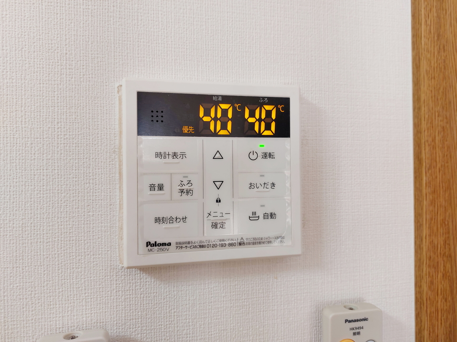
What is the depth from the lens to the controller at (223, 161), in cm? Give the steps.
Edges: (211, 83), (211, 260)
Physical size parallel to the image plane ≈ 12.3 cm
Size in the image = 260 - 83 = 177 px
Focal length ≈ 320 px
Depth = focal length × physical size / size in the image = 320 × 12.3 / 177 = 22.2 cm
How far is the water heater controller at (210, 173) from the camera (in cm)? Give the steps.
Edges: (210, 83), (210, 260)
Physical size parallel to the image plane ≈ 12.4 cm
Size in the image = 260 - 83 = 177 px
Depth = focal length × physical size / size in the image = 320 × 12.4 / 177 = 22.4 cm
